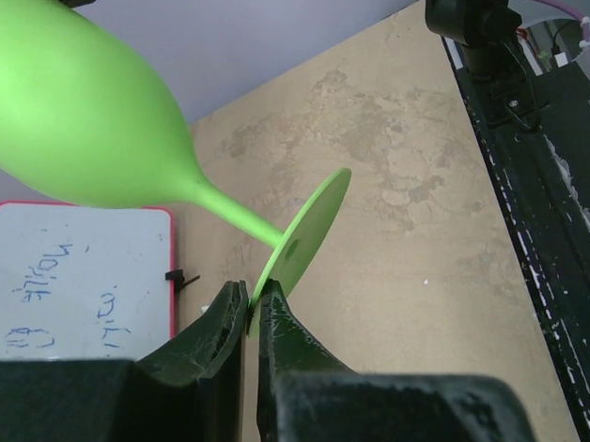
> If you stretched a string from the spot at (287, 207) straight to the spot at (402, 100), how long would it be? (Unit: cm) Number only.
24.2
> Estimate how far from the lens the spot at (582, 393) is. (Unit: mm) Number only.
351
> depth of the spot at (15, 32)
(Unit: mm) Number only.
151
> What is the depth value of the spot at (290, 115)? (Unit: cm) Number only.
76.3
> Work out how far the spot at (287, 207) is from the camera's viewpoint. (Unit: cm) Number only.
65.1
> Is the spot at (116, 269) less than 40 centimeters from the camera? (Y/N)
N.
